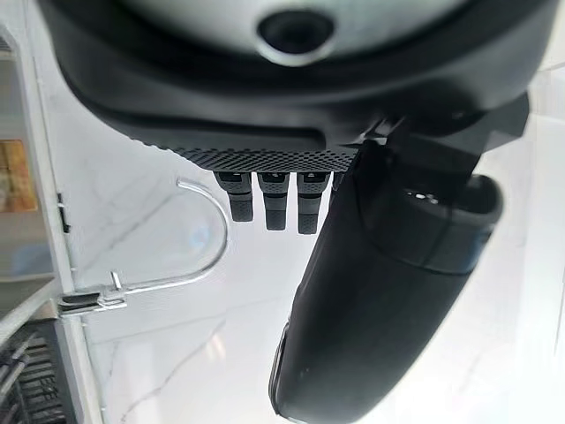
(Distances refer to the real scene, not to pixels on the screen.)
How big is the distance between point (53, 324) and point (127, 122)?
0.520 meters

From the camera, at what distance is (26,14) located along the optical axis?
43.5 centimetres

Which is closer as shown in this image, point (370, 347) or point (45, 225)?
point (370, 347)

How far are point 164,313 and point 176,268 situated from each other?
0.106 meters

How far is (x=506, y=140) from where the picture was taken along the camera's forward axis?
53mm

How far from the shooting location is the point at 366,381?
7.6cm

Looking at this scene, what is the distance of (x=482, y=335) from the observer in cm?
97.0

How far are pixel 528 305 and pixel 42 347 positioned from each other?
1422 millimetres

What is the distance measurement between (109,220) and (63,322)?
0.702ft

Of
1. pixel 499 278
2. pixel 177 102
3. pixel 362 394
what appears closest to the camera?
pixel 177 102

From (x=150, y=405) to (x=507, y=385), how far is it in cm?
126.8

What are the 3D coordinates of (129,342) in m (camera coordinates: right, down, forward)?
(-0.373, 0.267, 0.596)

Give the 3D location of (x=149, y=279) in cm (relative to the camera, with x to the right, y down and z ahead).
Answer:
(-33.2, 12.9, 60.4)

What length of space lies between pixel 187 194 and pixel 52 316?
326 millimetres

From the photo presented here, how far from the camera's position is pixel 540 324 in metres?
1.050

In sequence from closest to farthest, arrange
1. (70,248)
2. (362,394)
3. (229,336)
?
(362,394) < (70,248) < (229,336)

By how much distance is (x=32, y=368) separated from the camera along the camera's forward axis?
1.296 ft

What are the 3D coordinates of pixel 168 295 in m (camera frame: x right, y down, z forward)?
(-0.301, 0.171, 0.627)

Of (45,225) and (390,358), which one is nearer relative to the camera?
(390,358)

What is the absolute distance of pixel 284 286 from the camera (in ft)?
2.557

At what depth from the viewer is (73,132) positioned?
1.686 ft

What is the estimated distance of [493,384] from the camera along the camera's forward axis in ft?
3.351

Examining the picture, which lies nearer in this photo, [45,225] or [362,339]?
[362,339]
